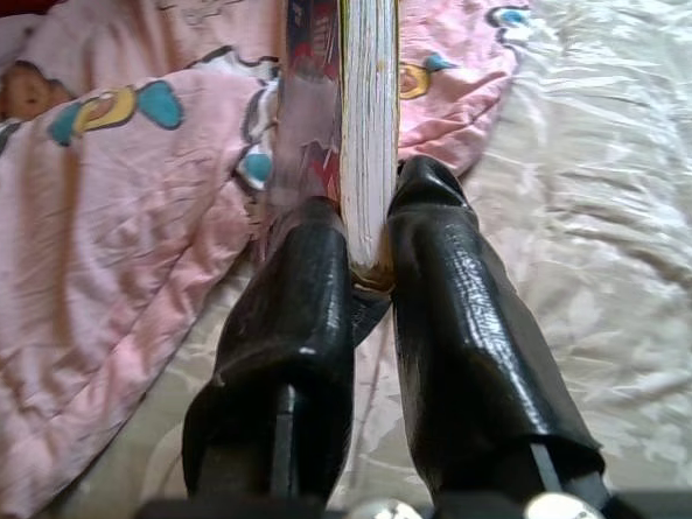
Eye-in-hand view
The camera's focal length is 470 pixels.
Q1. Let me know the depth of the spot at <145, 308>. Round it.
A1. 39 cm from the camera.

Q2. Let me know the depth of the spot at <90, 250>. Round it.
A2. 38 cm from the camera.

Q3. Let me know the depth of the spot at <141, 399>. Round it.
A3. 36 cm from the camera.

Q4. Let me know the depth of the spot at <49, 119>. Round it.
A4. 44 cm from the camera.

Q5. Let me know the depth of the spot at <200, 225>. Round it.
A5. 40 cm from the camera.

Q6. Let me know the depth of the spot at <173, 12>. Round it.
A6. 63 cm from the camera.

